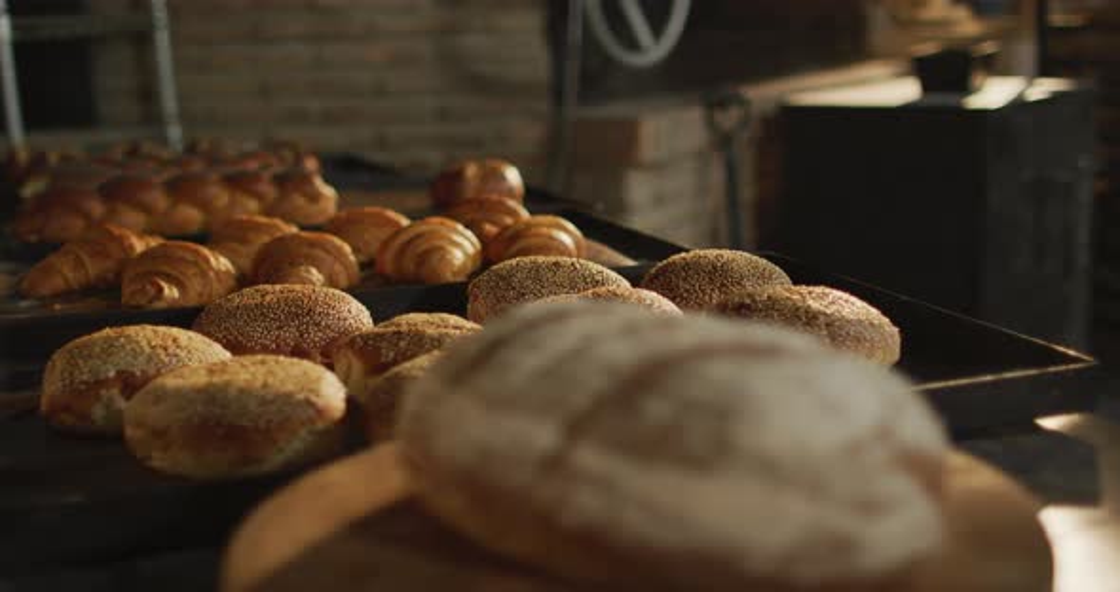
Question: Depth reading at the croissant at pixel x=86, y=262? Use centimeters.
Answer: From where the picture was taken, the croissant at pixel x=86, y=262 is about 138.5 cm away.

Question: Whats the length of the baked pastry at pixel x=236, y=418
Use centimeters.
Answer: Measured end to end, the baked pastry at pixel x=236, y=418 is approximately 10.6 cm.

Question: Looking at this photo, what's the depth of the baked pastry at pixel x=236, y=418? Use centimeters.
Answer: From the viewpoint of this photo, the baked pastry at pixel x=236, y=418 is 90.4 cm away.

